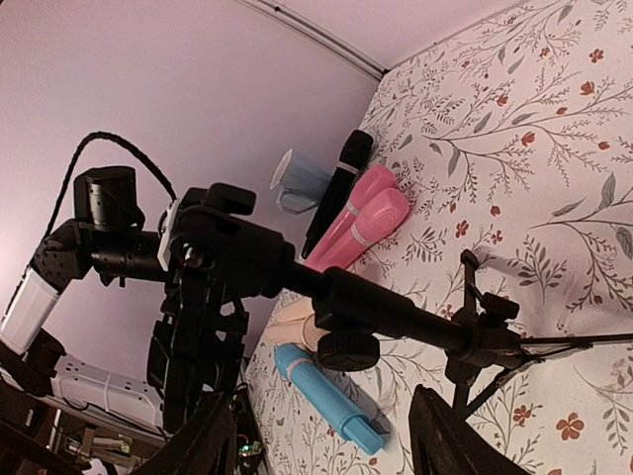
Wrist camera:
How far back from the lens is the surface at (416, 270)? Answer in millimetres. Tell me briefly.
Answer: The surface at (416, 270) sits 328 mm from the camera.
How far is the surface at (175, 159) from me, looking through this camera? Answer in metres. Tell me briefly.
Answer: Along the camera's viewing axis, the surface at (175, 159) is 0.627 m out.
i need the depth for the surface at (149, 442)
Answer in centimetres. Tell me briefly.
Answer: The surface at (149, 442) appears at a camera distance of 65.1 cm.
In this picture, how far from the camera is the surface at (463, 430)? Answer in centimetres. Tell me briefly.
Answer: Seen from the camera, the surface at (463, 430) lies at a depth of 6.6 cm.
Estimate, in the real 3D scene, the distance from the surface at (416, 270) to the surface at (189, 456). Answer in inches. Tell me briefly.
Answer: The Euclidean distance from the surface at (416, 270) to the surface at (189, 456) measures 11.7 in.
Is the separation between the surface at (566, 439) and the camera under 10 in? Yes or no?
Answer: yes
